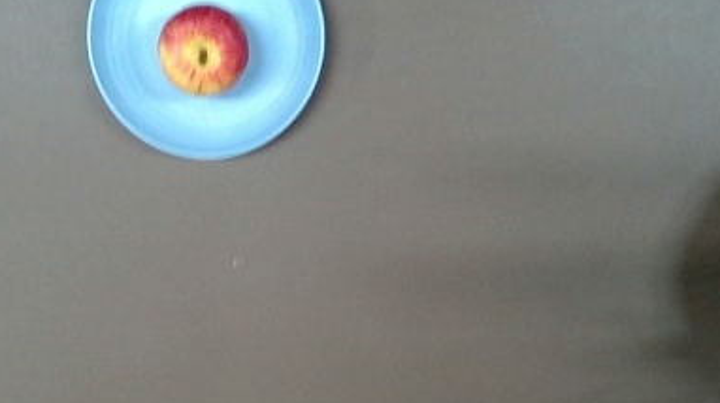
A grasp on the apple requires a jaw opening of about 69 mm.
